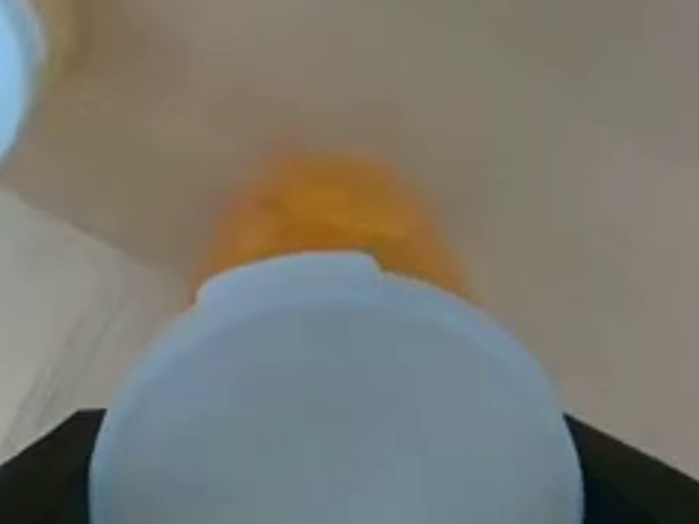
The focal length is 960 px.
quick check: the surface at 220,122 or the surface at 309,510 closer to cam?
the surface at 309,510

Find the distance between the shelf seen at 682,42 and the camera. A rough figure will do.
0.16m

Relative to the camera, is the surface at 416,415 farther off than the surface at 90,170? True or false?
false

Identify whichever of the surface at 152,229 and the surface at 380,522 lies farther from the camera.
the surface at 152,229

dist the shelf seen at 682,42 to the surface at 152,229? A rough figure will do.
0.09m

